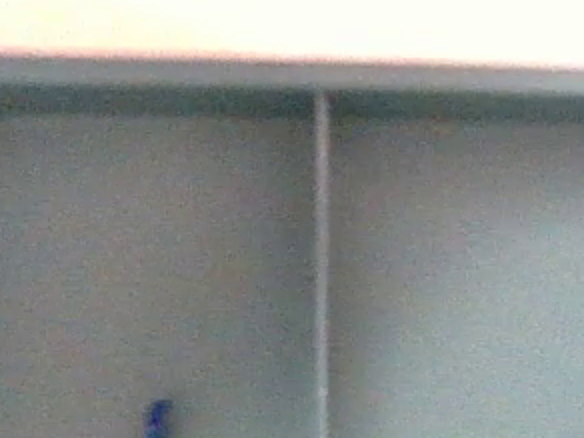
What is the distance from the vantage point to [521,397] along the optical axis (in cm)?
18.0

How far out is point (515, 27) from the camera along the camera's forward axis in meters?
0.253

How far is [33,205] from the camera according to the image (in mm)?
193

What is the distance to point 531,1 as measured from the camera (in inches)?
9.95

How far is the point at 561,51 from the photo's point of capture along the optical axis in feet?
0.827

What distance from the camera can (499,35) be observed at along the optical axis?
253 mm

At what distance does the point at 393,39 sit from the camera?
0.831 feet

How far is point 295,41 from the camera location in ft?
0.833
